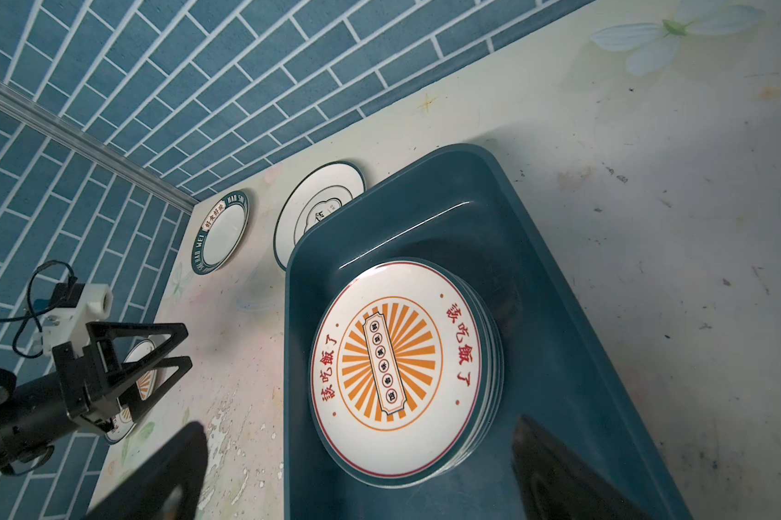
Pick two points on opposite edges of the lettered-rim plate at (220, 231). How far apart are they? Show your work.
Actual size ≈ 18.6 cm
Edge pixels: (196, 274), (243, 192)
Apparent size = √((243 − 196)² + (274 − 192)²) = 95 px
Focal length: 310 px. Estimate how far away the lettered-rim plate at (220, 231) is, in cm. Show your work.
Depth = focal length × actual size ÷ apparent size = 310 × 18.6 ÷ 95 = 60.7 cm
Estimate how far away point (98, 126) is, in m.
0.662
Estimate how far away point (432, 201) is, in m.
0.345
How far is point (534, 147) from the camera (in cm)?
33.0
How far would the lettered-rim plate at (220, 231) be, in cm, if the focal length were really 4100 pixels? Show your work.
Depth = focal length × actual size ÷ apparent size = 4100 × 18.6 ÷ 95 = 802.7 cm
